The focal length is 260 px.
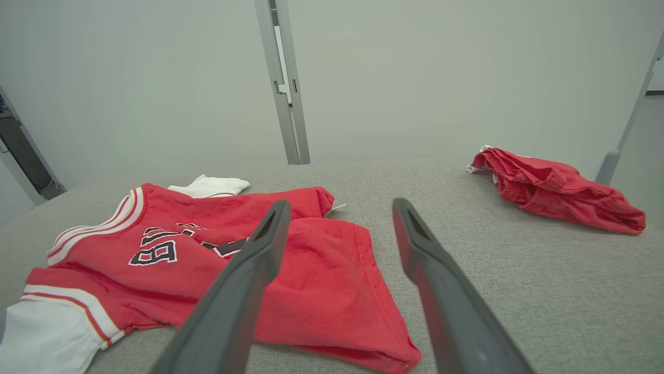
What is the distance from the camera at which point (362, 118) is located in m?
0.76

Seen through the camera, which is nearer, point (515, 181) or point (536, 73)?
point (515, 181)

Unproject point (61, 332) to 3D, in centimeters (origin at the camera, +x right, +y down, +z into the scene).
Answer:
(-24.7, 13.4, 21.9)

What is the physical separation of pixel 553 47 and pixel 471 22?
0.736 ft

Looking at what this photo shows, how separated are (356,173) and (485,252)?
0.24m

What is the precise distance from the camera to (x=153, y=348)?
215 mm

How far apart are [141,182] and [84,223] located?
0.472 ft

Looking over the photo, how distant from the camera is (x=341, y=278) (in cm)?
21.4

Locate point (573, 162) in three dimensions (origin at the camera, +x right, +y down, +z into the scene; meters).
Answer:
(0.743, -0.072, 0.754)

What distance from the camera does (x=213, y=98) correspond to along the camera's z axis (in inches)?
30.33

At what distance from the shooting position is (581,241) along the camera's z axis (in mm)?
267

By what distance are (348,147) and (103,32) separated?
0.79 meters

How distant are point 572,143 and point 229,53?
3.359ft

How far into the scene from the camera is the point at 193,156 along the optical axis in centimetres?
87.3

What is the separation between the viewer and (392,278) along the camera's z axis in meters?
0.25

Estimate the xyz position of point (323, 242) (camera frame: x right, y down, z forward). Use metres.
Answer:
(-0.007, 0.052, 0.236)

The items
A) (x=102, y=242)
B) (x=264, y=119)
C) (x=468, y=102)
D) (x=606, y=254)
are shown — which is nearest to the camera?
(x=606, y=254)

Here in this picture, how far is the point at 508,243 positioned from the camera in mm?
272

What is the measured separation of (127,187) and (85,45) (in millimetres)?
574

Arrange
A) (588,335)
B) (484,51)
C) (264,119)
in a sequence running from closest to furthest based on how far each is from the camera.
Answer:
(588,335) < (484,51) < (264,119)

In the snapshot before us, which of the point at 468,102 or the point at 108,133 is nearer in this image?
the point at 468,102

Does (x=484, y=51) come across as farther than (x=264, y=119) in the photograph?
No

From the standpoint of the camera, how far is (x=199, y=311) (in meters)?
0.06
